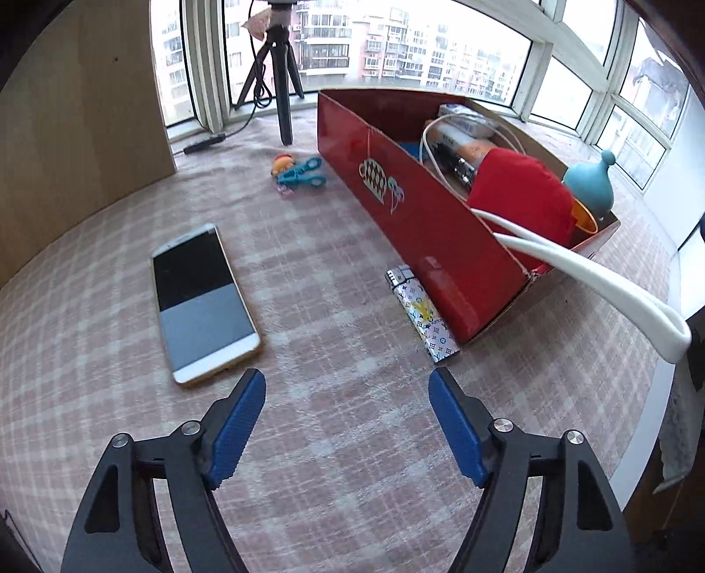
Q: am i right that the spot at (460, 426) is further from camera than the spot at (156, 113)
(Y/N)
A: N
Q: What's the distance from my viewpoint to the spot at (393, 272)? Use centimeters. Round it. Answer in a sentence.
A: The range from the camera to the spot at (393, 272) is 22 centimeters.
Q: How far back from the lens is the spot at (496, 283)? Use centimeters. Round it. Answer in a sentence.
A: The image puts the spot at (496, 283) at a depth of 13 centimeters.
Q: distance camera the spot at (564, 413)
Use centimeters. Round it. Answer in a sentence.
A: The camera is separated from the spot at (564, 413) by 16 centimeters.
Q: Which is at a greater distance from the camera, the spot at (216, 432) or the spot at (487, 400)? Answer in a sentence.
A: Seen from the camera, of the spot at (216, 432) and the spot at (487, 400) the further one is the spot at (487, 400).
